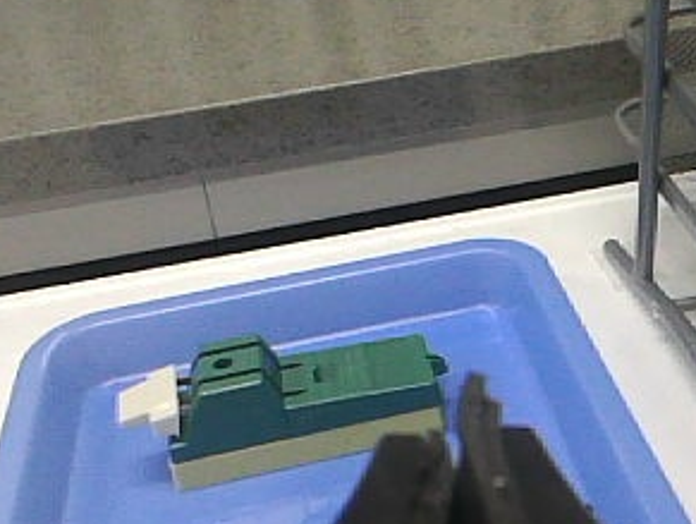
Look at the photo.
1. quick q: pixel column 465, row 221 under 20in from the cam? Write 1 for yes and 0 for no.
0
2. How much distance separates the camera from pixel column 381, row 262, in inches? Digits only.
24.1
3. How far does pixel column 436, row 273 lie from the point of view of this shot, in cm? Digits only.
60.7
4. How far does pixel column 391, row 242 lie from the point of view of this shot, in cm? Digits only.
69.6
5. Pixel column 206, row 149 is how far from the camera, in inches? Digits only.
27.0
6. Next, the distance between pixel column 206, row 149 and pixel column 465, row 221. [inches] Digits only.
6.2
